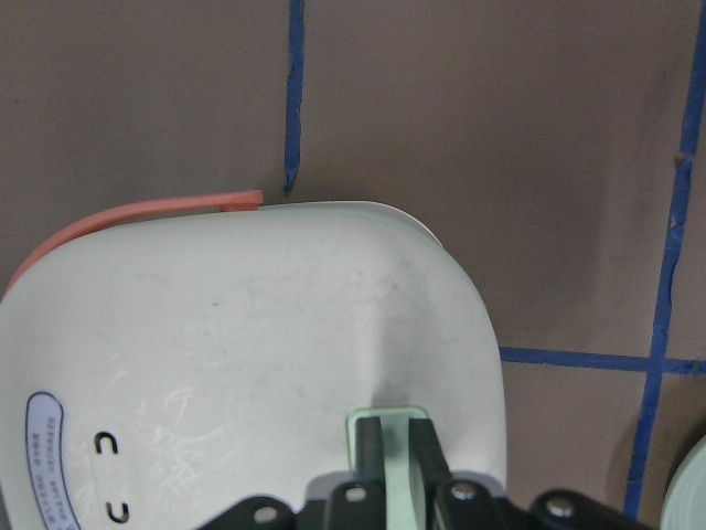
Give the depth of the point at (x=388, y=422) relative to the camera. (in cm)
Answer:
16.1 cm
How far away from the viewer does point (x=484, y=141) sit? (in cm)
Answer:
32.1 cm
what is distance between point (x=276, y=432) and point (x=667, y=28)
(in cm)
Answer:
31.5 cm
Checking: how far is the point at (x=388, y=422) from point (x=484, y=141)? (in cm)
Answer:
21.6 cm
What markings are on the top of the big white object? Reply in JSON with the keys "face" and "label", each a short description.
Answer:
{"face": "two small dark curved marks, like closed eyes", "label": "a curved pale label with a dark outline and small writing"}
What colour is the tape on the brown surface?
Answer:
The tape is blue.
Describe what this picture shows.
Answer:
A gripper is at a pale green tab on a large white rounded object with a reddish strip along its edge, resting on a brown surface marked with strips of tape.
